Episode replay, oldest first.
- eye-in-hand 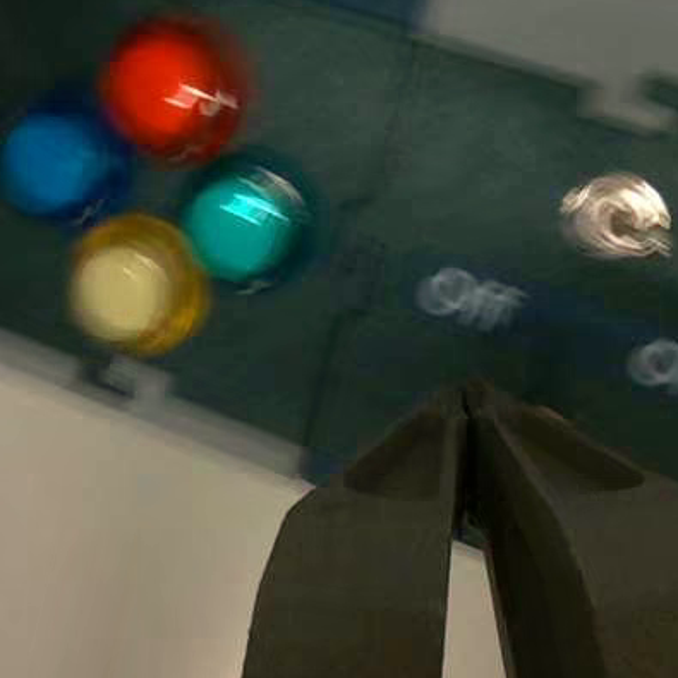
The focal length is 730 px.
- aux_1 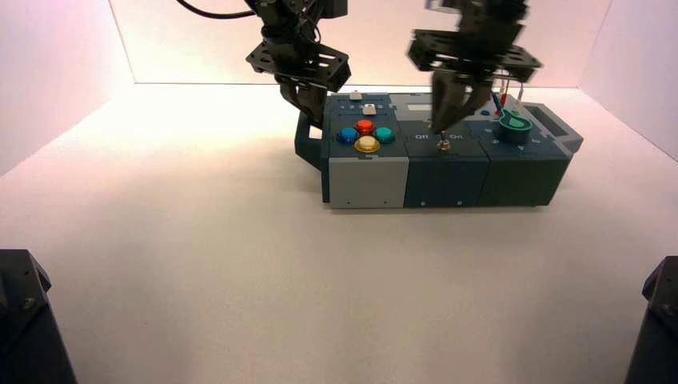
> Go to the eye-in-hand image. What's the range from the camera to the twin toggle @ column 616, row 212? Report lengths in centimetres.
14.9 centimeters.
